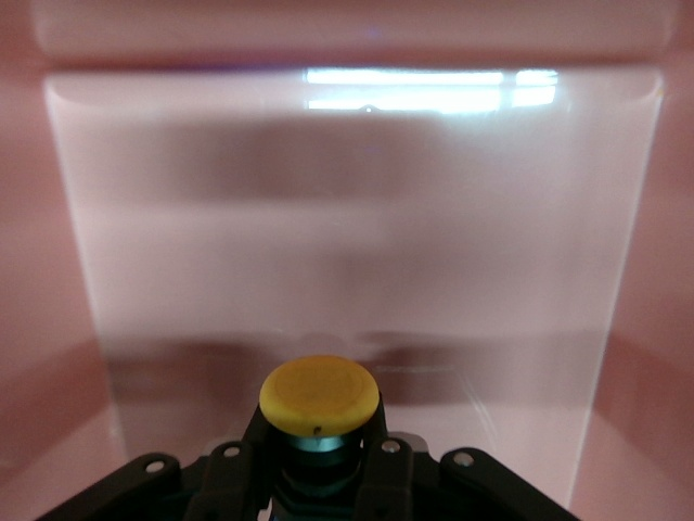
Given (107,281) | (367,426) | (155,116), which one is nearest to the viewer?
(367,426)

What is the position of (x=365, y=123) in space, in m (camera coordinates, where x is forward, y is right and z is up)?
(0.148, 0.006, 0.049)

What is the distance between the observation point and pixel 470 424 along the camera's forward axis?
18.7 cm

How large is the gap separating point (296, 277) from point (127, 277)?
0.071 m

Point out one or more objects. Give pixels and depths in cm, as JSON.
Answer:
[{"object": "orange-yellow round cap", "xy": [320, 394], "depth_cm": 13.4}]

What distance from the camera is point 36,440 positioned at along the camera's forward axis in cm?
16.1

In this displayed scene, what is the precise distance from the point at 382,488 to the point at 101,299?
14.6 cm

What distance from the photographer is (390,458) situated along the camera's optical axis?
0.365 ft

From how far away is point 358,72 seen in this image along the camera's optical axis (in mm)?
143

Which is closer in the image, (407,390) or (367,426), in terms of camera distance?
(367,426)

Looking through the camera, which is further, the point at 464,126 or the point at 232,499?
the point at 464,126

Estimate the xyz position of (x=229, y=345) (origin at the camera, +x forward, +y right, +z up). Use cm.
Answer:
(18.2, -5.2, -3.6)

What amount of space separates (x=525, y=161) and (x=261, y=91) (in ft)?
0.316

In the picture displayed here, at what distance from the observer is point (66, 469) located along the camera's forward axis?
0.577ft

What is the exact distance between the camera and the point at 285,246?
16.5 centimetres

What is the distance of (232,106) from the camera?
0.489 feet

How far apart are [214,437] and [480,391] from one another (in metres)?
0.126

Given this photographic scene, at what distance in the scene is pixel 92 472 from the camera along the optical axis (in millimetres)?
189
